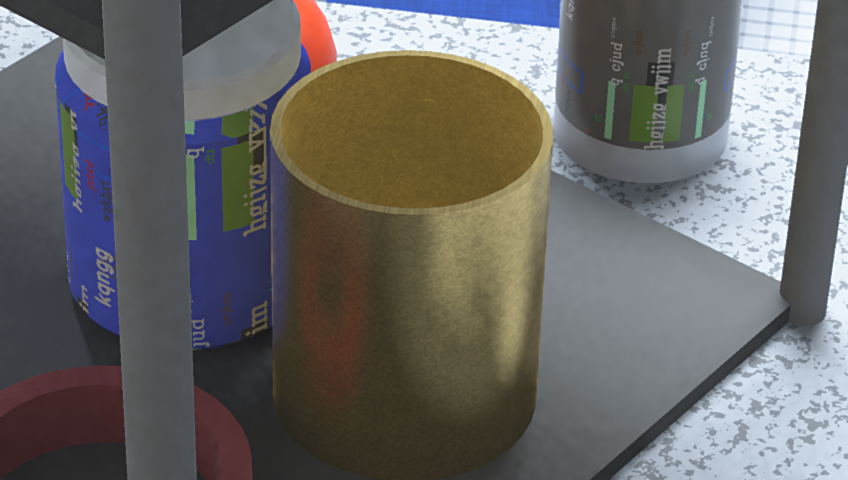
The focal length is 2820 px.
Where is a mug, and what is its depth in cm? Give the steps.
Location: (408, 289)
Edge pixels: (272, 265), (544, 265)
Size in pixels = 544 - 272 = 272 px
Physical size: about 8.4 cm
Depth = focal length * physical size / size in pixels = 2820 * 8.4 / 272 = 87.1 cm
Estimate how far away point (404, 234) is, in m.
0.821
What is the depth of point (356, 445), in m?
0.875
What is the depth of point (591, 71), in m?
1.002
